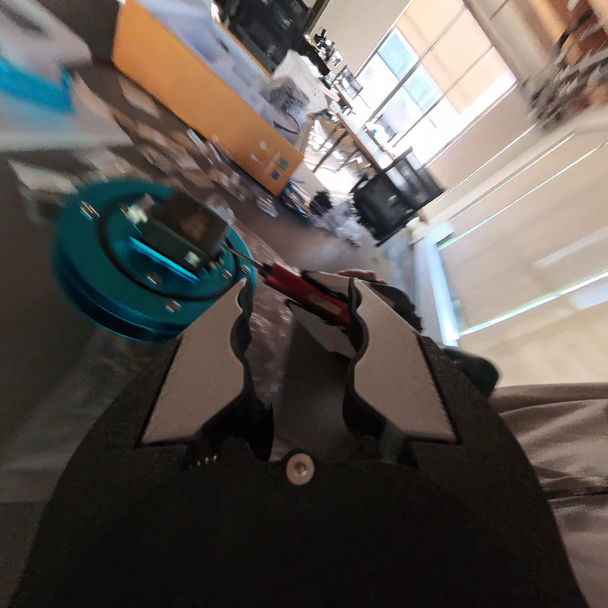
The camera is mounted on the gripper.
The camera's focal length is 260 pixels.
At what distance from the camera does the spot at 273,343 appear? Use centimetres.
approx. 28.6 centimetres
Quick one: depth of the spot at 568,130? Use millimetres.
approx. 3983 millimetres
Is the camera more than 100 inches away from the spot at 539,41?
yes
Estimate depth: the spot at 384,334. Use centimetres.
approx. 9.3 centimetres
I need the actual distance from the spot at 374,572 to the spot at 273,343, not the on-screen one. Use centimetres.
approx. 25.1 centimetres
